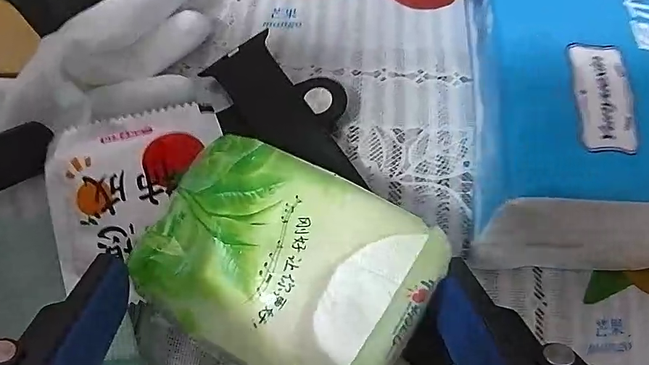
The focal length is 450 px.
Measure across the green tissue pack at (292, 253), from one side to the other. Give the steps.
True span ≈ 5.6 cm
Opposite edges: (234, 361), (336, 174)
Span in pixels = sqrt((336 - 234)^2 + (361 - 174)^2) = 213 px
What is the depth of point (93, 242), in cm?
13.0
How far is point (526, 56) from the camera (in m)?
0.090
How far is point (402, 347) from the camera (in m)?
0.098
